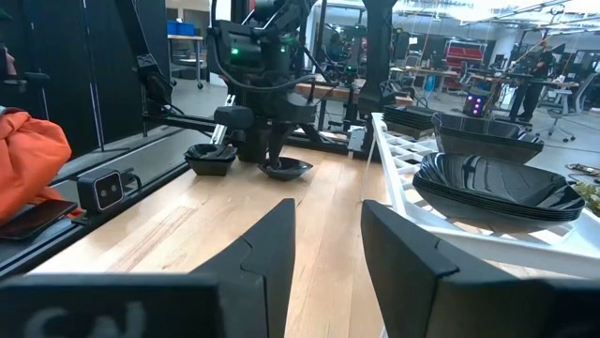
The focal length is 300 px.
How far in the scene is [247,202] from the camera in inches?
19.36

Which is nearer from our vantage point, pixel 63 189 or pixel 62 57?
pixel 63 189

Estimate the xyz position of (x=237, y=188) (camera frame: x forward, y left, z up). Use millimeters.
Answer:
(536, 110, -32)

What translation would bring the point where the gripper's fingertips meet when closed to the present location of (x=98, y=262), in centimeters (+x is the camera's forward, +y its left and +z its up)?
(22.3, 23.2, -8.3)

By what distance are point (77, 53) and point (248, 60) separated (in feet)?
7.774

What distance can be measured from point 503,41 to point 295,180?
4.645m

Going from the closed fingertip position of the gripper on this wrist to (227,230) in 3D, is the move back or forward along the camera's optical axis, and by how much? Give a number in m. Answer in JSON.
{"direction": "forward", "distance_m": 0.304}

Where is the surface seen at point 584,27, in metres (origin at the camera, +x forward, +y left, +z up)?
(3.796, -3.577, 1.786)

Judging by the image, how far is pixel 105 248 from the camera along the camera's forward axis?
35.4 centimetres

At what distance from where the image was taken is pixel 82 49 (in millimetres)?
2186

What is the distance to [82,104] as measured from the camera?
228.3cm

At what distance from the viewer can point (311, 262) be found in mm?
370

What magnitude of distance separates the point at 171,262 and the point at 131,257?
4.6 cm

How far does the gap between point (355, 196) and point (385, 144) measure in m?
0.228

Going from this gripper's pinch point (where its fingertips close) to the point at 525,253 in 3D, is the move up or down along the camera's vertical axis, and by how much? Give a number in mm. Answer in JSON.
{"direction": "down", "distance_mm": 25}

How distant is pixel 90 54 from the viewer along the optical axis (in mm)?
2252

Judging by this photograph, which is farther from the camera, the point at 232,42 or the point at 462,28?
the point at 462,28

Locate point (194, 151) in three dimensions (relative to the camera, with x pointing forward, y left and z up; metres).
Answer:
(0.579, 0.201, 0.035)

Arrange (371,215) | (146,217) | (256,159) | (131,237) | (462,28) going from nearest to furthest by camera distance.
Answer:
(371,215)
(131,237)
(146,217)
(256,159)
(462,28)

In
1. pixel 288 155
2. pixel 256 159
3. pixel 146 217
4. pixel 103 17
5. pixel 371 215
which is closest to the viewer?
pixel 371 215

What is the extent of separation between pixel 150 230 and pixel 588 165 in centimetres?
416.1

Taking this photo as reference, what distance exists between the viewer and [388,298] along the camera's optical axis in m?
0.082

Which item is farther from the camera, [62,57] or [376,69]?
[62,57]

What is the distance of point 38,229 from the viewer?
0.371 metres

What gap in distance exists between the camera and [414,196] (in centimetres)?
20.0

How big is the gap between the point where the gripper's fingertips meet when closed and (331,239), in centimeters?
32.1

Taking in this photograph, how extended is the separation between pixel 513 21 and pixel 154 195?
16.237 ft
